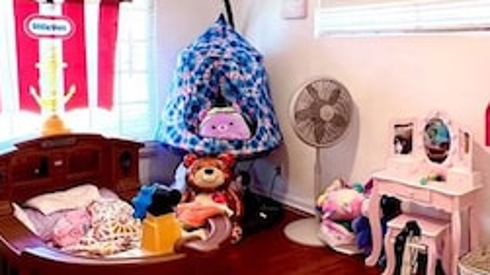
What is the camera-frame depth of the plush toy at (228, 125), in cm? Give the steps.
Edge pixels: (199, 131), (251, 131)
True size parallel to the image plane ≈ 38.2 cm
Apparent size = 251 - 199 = 52 px
Focal length ≈ 510 px
Depth = focal length * true size / apparent size = 510 * 38.2 / 52 = 374.7 cm
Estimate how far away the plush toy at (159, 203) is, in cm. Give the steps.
Edge pixels: (130, 204), (181, 194)
True size parallel to the image plane ≈ 26.0 cm
Apparent size = sqrt((181 - 130)^2 + (204 - 194)^2) = 52 px
Depth = focal length * true size / apparent size = 510 * 26.0 / 52 = 255.0 cm
